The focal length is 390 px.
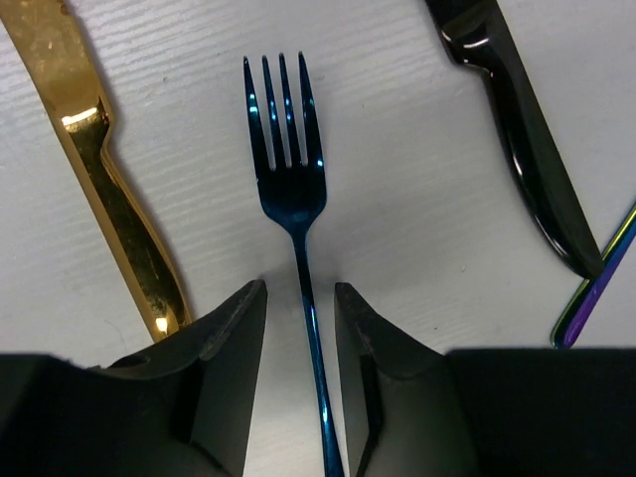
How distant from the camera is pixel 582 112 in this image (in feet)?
0.44

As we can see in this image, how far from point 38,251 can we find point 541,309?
0.20 m

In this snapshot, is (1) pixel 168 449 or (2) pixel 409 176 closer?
(1) pixel 168 449

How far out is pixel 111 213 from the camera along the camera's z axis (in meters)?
0.13

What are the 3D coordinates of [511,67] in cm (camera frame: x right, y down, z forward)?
(6.3, -5.7, 12.3)

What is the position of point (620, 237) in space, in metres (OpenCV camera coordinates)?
(0.121, -0.003, 0.152)

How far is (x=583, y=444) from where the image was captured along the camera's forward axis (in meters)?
0.03

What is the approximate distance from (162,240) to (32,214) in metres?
0.04

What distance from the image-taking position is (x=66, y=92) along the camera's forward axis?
117 millimetres

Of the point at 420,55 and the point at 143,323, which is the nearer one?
the point at 420,55

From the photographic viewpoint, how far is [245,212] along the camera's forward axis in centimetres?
13.7

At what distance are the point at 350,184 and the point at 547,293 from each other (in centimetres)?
9.6

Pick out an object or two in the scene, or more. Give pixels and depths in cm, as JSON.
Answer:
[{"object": "black knife", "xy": [527, 169], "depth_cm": 13.6}, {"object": "table", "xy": [417, 219], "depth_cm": 14.3}, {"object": "blue fork", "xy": [290, 189], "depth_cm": 13.4}]

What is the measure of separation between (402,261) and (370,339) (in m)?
0.07

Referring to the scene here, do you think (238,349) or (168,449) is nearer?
(168,449)

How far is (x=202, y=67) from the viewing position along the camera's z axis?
0.12 meters

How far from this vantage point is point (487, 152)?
136 millimetres

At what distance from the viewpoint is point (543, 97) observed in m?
0.13
